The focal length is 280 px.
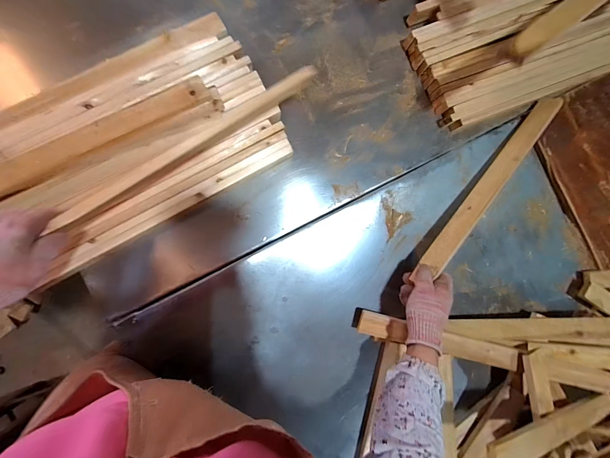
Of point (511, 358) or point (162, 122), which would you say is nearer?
point (162, 122)

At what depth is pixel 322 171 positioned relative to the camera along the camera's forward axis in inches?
22.17

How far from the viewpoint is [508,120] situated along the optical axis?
0.608 meters

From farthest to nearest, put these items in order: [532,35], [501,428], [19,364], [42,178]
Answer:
[19,364]
[501,428]
[42,178]
[532,35]

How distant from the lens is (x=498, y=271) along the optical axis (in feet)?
1.986

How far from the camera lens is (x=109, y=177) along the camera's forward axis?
489 mm

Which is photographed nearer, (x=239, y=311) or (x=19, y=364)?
(x=239, y=311)

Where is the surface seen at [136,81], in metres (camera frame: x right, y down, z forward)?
(-0.294, -0.257, 0.490)

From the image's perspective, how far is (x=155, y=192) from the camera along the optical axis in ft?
1.589

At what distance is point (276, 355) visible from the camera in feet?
1.770

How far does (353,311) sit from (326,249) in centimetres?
13.7

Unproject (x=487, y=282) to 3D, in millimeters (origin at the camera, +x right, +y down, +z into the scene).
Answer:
(391, 114, 602)

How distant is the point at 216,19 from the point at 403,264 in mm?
607

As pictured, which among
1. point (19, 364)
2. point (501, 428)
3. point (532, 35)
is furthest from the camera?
point (19, 364)

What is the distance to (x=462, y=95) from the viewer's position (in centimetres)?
55.8

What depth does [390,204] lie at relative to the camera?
57.8 cm

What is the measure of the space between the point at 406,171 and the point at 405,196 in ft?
0.172

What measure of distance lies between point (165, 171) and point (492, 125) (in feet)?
2.181

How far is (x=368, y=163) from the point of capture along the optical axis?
1.892ft

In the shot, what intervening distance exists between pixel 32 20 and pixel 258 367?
757 mm

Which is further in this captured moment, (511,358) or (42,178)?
(511,358)

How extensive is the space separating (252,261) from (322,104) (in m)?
0.347

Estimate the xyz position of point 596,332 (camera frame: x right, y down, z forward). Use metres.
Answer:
(0.584, 0.207, 0.561)
